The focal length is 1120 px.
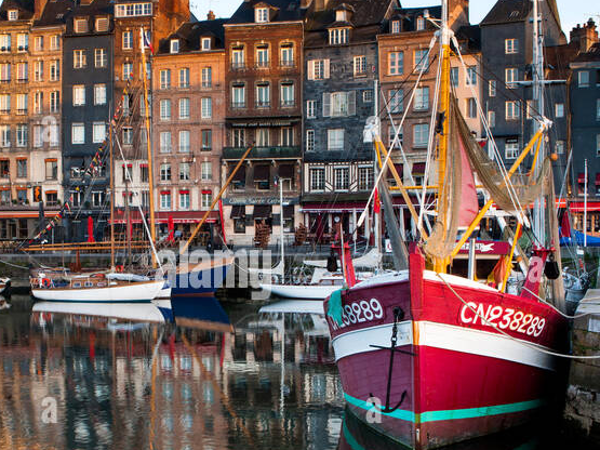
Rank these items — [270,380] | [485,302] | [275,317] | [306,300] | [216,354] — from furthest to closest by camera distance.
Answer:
[306,300], [275,317], [216,354], [270,380], [485,302]

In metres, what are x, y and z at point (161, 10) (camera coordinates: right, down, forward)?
(-9.87, -15.19, 80.82)

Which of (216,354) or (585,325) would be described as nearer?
(585,325)

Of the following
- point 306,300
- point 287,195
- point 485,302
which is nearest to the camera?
point 485,302

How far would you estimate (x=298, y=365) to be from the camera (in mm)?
33706

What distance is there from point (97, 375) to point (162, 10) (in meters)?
53.9

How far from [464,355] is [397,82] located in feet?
182

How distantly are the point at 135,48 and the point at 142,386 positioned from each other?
179ft

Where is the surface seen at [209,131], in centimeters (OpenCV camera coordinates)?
(-635, -648, 7871)

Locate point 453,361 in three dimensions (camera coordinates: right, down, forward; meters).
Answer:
(2.62, 2.34, 19.33)

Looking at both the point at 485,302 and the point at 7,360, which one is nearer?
the point at 485,302

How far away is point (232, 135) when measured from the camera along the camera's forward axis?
78.4m

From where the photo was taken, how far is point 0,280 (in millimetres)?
64431

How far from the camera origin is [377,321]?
1998 centimetres

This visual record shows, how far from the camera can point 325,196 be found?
75.0m

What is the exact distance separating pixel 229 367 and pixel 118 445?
12.1 metres

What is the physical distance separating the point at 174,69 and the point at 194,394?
177 feet

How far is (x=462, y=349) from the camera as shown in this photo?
19.4 metres

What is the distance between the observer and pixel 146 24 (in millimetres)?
80021

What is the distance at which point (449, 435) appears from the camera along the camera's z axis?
64.7 feet

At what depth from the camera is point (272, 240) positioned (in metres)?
72.9

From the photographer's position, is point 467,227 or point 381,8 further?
point 381,8

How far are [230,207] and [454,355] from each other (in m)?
57.8
